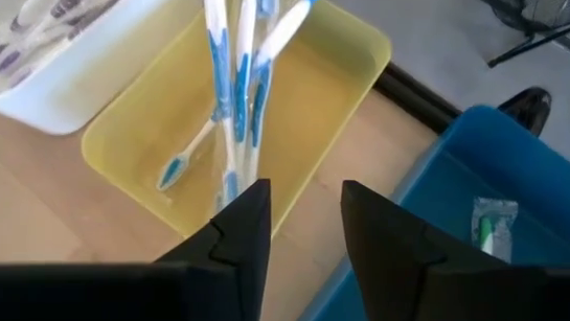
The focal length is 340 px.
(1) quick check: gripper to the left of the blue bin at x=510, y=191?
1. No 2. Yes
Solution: 2
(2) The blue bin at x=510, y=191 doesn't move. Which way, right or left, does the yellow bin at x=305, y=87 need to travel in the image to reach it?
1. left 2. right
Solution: 2
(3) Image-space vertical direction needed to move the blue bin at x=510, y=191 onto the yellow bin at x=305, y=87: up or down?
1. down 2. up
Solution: 2
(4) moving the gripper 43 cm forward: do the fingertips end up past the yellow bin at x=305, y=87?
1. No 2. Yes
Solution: 2
